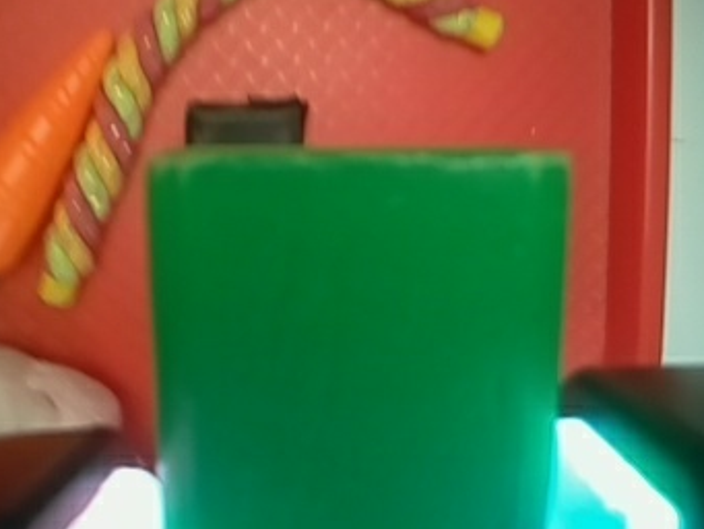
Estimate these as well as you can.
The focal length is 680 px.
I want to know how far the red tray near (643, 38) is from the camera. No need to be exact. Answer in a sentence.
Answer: That's 240 millimeters.
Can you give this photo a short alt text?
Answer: A close-up green block above a red surface, with an orange carrot and a twisted, multicoloured striped piece behind it.
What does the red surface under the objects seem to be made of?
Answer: It seems to be made of textured plastic.
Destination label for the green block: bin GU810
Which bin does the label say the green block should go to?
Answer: The label says it should go to bin GU810.
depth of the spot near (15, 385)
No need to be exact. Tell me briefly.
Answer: Estimated at 230 millimeters.
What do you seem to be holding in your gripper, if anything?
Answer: A green block
